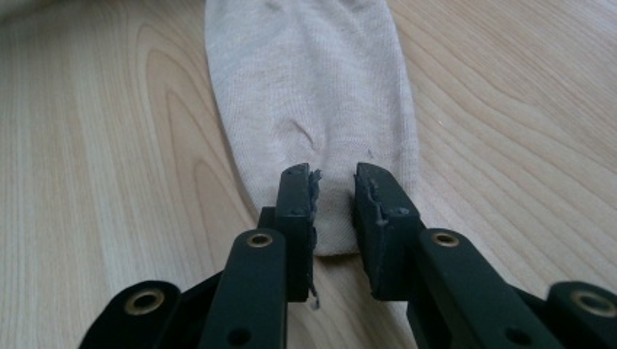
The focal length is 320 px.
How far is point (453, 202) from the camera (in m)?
0.110
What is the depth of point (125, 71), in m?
0.172
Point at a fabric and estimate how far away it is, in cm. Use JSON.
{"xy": [307, 63], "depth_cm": 14.5}
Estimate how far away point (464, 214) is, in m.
0.108
